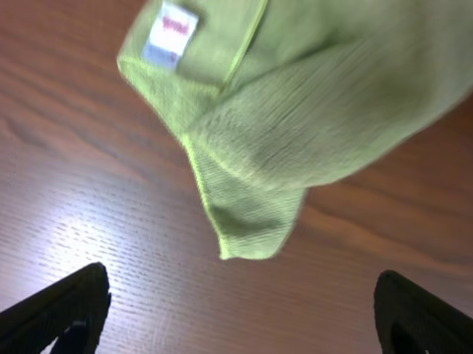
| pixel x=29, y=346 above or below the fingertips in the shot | below |
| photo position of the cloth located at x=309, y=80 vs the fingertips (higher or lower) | higher |
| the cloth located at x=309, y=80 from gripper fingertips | 152 mm |
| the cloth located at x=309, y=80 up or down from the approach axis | up |
